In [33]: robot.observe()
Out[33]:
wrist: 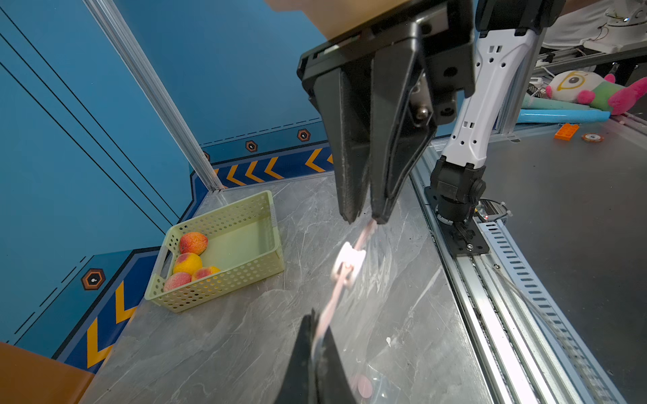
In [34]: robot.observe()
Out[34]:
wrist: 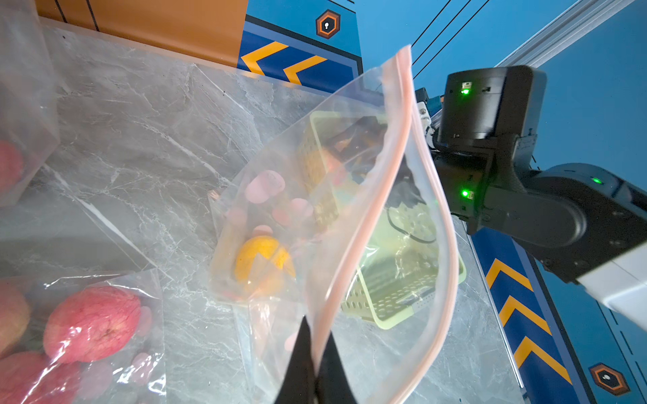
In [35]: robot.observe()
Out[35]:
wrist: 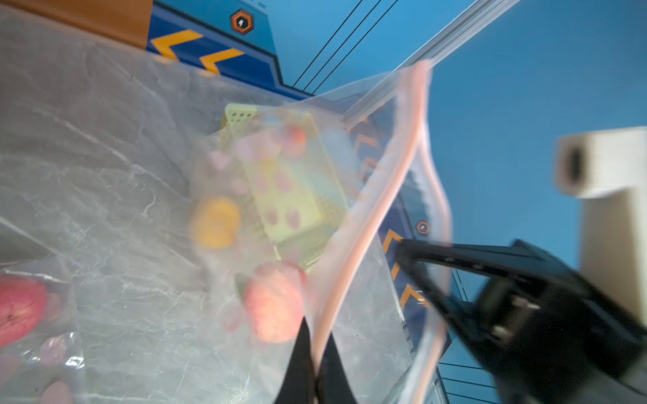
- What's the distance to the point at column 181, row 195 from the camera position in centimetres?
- Roughly 36.3 cm.
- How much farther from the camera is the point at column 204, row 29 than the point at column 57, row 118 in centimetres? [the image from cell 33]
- My estimate is 12.7 cm.
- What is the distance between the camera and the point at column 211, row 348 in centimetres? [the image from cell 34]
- It's roughly 26.1 cm from the lens.
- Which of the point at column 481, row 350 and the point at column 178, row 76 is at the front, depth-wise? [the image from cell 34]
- It looks like the point at column 178, row 76 is nearer.
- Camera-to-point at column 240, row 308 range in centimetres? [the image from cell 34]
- Close to 28.3 cm.
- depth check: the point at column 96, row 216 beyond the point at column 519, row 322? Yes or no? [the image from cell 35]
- Yes
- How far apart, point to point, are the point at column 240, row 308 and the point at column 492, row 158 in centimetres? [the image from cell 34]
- I'd say 30.5 cm.
